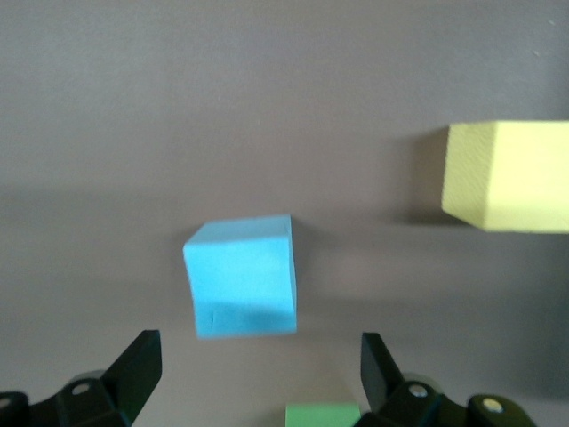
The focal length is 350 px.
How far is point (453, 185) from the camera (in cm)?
22.8
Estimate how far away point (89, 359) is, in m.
0.279
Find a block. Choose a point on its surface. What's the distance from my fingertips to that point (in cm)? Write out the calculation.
Where the fingertips would meet: at (264, 340), depth: about 16.4 cm
Block: at (243, 276), depth: about 19.3 cm
Ahead = object depth - fingertip depth = 19.3 - 16.4 = 2.9 cm
Right of the fingertips: about -1.4 cm
Down from the fingertips: about -2.5 cm
Straight-line distance = sqrt(ahead^2 + right^2 + down^2) = sqrt(2.9^2 + (-1.4)^2 + (-2.5)^2) = 4.1 cm
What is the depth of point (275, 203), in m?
0.248
